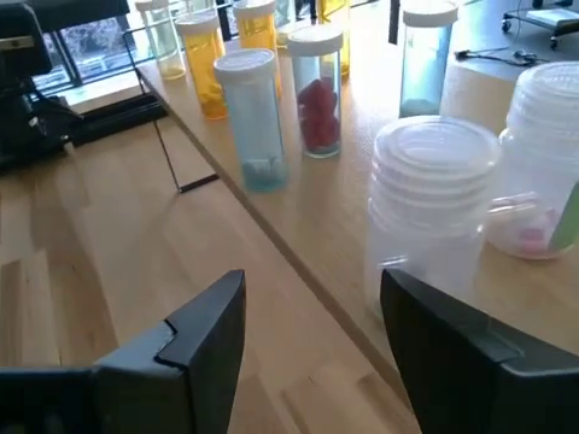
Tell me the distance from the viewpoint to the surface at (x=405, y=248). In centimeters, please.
11.6 centimeters.
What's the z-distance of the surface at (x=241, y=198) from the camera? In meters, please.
0.201 meters.
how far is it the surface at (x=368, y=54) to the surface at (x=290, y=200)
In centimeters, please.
19.7 centimeters.
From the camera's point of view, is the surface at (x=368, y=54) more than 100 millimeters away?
Yes.
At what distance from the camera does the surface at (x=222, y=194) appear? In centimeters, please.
44.6 centimeters.
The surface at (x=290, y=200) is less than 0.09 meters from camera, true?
No.
